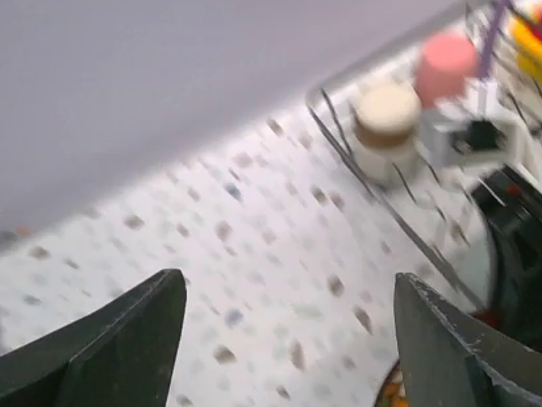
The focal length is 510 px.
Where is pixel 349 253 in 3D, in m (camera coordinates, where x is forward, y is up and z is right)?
(0.545, -0.053, 0.084)

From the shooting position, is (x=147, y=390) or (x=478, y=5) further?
(x=478, y=5)

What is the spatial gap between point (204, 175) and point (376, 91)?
24.2cm

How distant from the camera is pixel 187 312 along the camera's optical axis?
550 mm

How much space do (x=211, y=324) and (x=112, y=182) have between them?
0.240m

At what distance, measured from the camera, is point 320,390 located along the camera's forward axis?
1.576 feet

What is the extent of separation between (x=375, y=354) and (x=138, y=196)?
1.118 ft

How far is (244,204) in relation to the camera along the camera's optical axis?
0.604m

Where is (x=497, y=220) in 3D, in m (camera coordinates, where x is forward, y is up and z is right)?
(0.268, -0.009, 0.123)

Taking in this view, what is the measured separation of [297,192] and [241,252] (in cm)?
9.5

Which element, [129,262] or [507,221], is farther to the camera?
[129,262]

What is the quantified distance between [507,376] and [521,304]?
9.19 inches

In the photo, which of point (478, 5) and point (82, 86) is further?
point (478, 5)

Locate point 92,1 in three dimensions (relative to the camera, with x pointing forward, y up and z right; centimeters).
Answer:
(48.6, 18.7, -16.4)

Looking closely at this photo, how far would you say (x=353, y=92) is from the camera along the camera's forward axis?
65.8cm

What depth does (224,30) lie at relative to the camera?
22.54 inches

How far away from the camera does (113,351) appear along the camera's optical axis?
0.098 m

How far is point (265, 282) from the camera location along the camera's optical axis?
54.9 cm

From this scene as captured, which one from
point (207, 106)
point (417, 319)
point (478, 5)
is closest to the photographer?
point (417, 319)

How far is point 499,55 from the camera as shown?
639 millimetres

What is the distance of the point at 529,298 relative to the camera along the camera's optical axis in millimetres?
276

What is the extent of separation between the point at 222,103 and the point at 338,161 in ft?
0.547

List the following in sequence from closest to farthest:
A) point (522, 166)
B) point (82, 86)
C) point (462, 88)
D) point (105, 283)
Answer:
point (522, 166) < point (462, 88) < point (82, 86) < point (105, 283)
